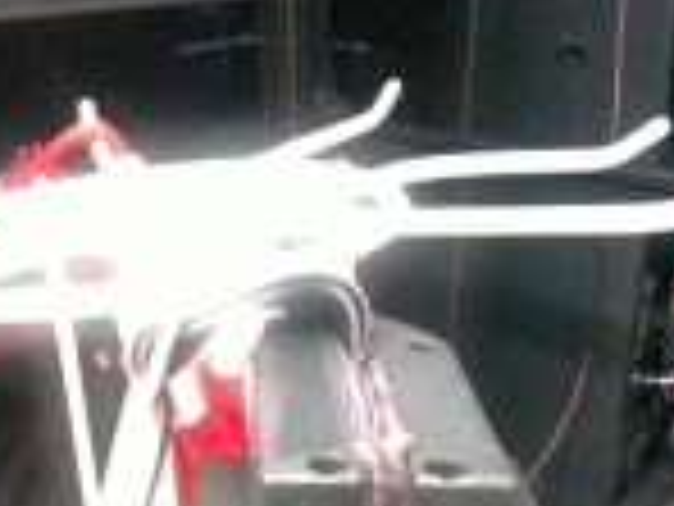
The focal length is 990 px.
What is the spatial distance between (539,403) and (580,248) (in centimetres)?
28.8

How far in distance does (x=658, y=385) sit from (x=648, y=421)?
7.0 centimetres

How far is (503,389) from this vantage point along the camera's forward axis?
1.785 meters

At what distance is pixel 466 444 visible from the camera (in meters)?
0.085

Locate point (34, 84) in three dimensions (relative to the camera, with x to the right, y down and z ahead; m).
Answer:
(-0.408, -0.225, 1.326)

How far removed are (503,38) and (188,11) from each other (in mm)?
504

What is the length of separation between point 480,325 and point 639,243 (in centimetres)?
32.6

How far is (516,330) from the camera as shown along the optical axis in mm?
1743

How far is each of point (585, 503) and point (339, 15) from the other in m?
0.916

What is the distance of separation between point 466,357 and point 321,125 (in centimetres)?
52.1

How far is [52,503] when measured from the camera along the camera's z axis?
374 millimetres

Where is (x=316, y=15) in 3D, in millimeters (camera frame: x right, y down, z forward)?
(-35, -349, 1522)

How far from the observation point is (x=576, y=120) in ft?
5.150

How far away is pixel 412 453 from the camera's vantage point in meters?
0.083

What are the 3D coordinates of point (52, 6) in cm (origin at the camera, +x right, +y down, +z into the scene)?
(-36.5, -31.2, 127.1)

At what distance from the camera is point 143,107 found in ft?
4.756

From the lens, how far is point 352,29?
159.4cm

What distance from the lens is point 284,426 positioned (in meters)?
0.088
